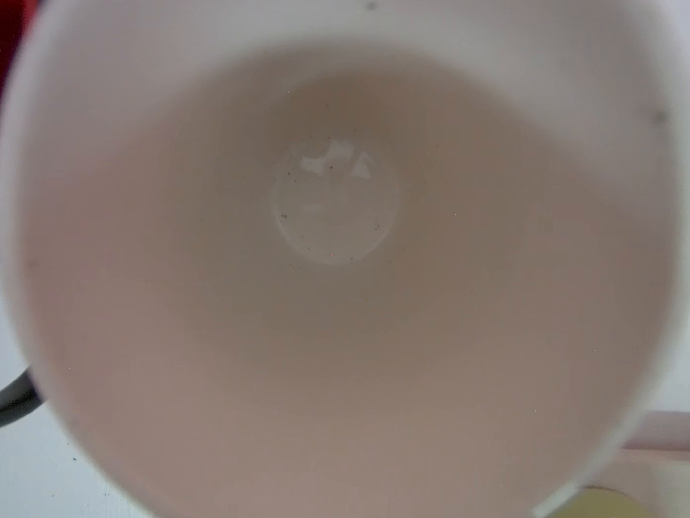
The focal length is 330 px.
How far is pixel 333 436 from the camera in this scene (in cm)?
8.0

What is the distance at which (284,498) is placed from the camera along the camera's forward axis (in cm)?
6.5

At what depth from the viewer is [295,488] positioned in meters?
0.067

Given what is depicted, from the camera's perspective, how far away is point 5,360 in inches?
6.87

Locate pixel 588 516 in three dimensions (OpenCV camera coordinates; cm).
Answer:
(12.2, 12.1, 18.5)

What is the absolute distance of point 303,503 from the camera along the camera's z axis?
2.53 inches

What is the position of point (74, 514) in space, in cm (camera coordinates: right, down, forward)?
(-16.0, 14.0, 18.9)

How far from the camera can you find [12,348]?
0.174 metres

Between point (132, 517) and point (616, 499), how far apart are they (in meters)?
0.264

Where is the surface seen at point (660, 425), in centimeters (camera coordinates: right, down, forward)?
(16.1, 8.0, 18.8)

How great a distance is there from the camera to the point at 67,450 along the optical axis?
183 mm

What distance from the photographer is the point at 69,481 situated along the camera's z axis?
18.6 cm

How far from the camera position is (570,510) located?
187mm
